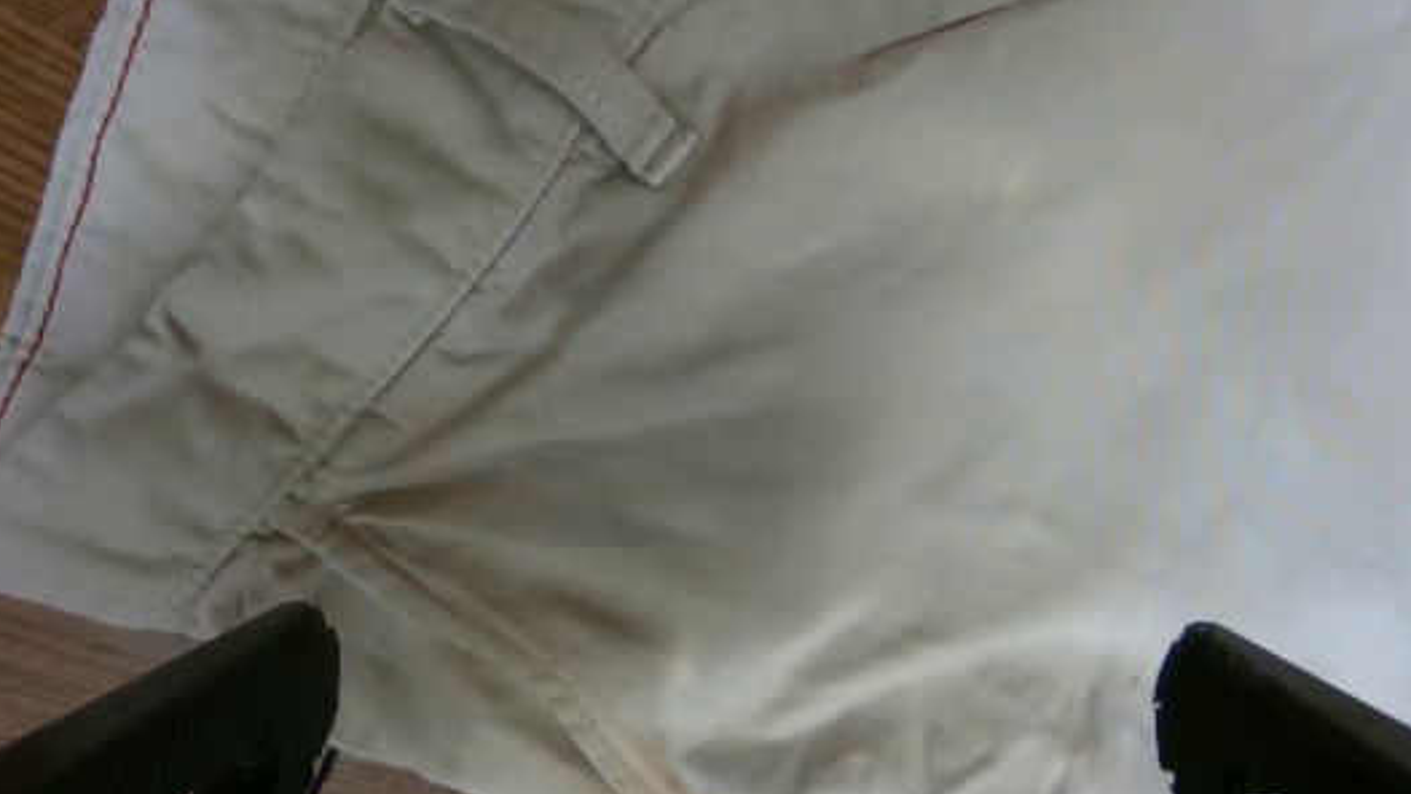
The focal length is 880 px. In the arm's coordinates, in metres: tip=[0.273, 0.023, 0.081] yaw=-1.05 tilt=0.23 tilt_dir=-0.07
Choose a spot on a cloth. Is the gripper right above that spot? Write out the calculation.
Cloth: at (784, 288)
Where the gripper would land: (694, 391)
Error right in the picture ≈ 0.018 m
Error up in the picture ≈ 0.022 m
Picture right, in the arm's axes = (cos(yaw), sin(yaw)) = (cos(-1.05), sin(-1.05)) = (0.498, -0.867)
Picture up, in the arm's axes = (-sin(yaw), cos(yaw)) = (0.867, 0.498)
Move = error right × picture right + error up × picture up = 0.018 × (0.498, -0.867) + 0.022 × (0.867, 0.498) = (0.028, -0.005) m
Target = tip + move = (0.273, 0.023) + (0.028, -0.005) = (0.301, 0.018) m
Length of the move = √(0.028² + (-0.005)²) = 0.028 m
Lined up (within 0.02 m)? 0.028 ≥ 0.02, so no
